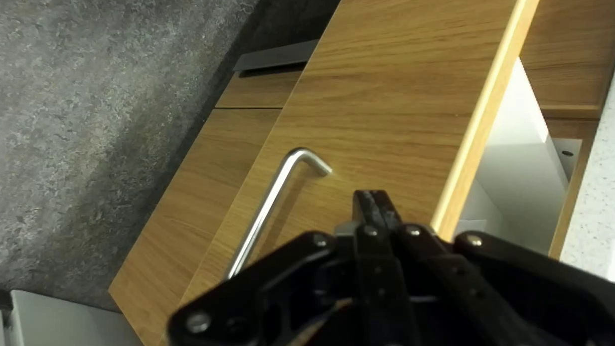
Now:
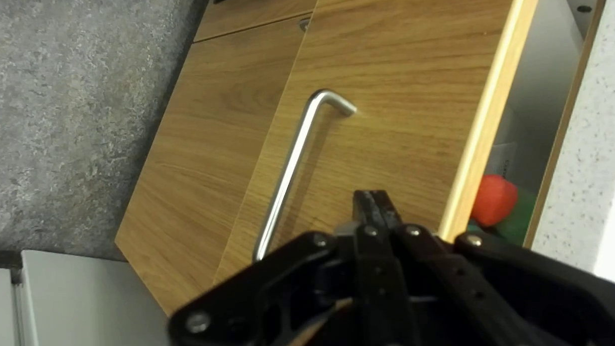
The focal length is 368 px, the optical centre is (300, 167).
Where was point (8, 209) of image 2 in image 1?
[7, 246]
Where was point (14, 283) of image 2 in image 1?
[5, 326]
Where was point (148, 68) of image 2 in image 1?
[167, 124]
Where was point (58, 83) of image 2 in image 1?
[83, 130]
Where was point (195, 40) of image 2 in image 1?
[217, 107]
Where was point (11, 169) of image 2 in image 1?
[20, 207]
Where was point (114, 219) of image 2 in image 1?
[107, 266]
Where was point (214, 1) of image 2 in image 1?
[240, 75]
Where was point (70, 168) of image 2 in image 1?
[77, 211]
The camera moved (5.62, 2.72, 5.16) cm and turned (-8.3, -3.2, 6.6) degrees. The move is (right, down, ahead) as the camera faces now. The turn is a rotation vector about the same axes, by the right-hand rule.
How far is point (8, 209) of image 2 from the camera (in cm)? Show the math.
Same point in image 1: (7, 246)
Lens distortion: small
Corrected for the turn = (7, 246) rotated by (8.3, 3.2, -6.6) degrees = (53, 219)
Disparity in x = 53 − 8 = 45 px
Pixels from centre = 53 − 300 = -247 px
Depth = (focal length × move right − pixels from centre × move ahead) ÷ disparity = (368 × 5.62 − (-247) × 5.16) ÷ 45 = (2068.16 − (-1274.52)) ÷ 45 = 3342.68 ÷ 45 = 74.3 cm
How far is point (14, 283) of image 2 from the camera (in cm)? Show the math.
Same point in image 1: (5, 326)
Lens distortion: small
Corrected for the turn = (5, 326) rotated by (8.3, 3.2, -6.6) degrees = (67, 289)
Disparity in x = 67 − 14 = 53 px
Pixels from centre = 67 − 300 = -233 px
Depth = (focal length × move right − pixels from centre × move ahead) ÷ disparity = (368 × 5.62 − (-233) × 5.16) ÷ 53 = (2068.16 − (-1202.28)) ÷ 53 = 3270.44 ÷ 53 = 61.7 cm
